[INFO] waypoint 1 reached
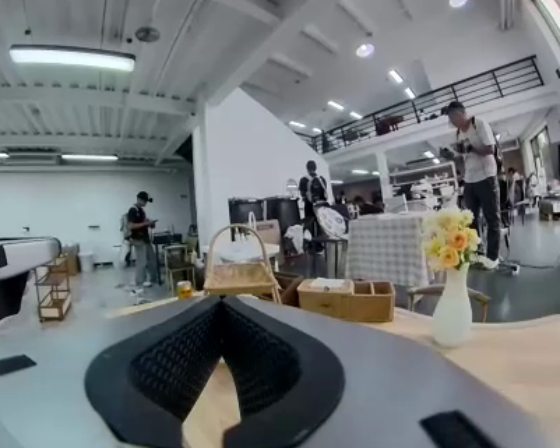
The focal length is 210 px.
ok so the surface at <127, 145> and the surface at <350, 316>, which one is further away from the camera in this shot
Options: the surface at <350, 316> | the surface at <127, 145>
the surface at <127, 145>
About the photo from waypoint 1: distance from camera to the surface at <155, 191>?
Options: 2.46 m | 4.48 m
4.48 m
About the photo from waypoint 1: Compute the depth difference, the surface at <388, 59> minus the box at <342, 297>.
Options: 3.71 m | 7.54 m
3.71 m
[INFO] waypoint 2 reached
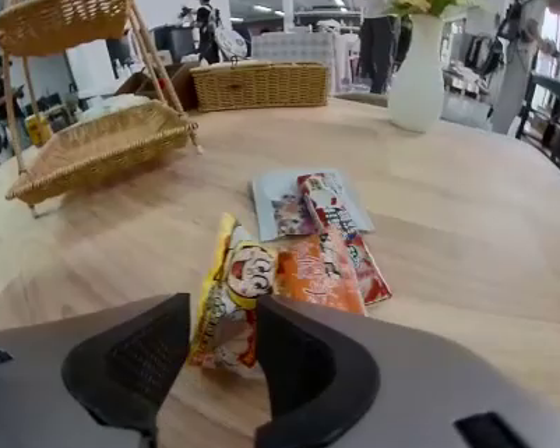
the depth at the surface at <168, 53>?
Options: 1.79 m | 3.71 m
1.79 m
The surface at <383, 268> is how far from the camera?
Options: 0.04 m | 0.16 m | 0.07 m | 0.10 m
0.16 m
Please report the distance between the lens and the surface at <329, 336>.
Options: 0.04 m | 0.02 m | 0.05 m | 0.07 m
0.07 m
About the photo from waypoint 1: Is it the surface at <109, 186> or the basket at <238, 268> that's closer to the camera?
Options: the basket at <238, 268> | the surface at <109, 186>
the basket at <238, 268>
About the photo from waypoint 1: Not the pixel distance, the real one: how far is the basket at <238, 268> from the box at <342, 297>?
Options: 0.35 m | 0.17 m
0.35 m
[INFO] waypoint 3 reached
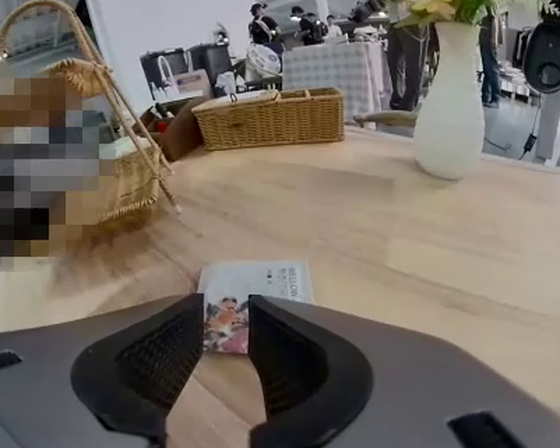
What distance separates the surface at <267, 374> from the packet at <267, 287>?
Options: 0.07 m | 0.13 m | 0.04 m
0.07 m
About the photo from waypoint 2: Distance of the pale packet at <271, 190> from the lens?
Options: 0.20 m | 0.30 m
0.20 m
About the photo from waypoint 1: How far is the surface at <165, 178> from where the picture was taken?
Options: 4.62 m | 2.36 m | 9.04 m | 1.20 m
4.62 m
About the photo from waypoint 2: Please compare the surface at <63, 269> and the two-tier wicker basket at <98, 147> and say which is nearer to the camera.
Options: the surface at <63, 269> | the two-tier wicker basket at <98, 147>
the surface at <63, 269>
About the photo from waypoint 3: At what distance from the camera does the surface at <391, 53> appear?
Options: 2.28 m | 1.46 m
1.46 m
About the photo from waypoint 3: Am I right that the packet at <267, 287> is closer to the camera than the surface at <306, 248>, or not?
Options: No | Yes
Yes
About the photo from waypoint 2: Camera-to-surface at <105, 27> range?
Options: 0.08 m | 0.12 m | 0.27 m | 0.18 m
0.12 m
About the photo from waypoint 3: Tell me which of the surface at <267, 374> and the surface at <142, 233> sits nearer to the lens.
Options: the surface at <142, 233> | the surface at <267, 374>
the surface at <267, 374>
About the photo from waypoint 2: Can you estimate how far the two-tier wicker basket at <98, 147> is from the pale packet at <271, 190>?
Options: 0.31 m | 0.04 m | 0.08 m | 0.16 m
0.31 m
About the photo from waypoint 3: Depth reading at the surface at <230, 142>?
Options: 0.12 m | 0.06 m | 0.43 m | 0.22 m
0.43 m
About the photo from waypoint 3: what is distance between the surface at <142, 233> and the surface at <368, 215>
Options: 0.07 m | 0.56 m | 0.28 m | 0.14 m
0.28 m
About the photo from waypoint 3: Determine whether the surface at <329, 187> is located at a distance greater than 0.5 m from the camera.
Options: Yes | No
No
